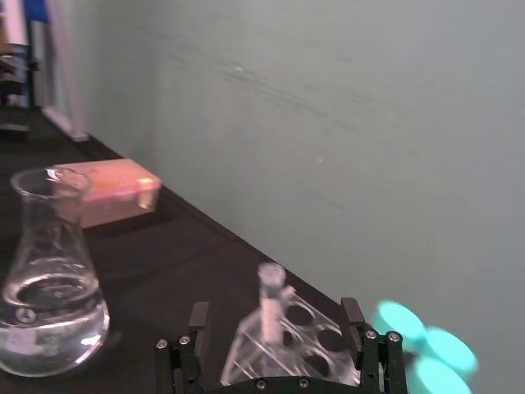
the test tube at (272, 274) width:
0.016 m
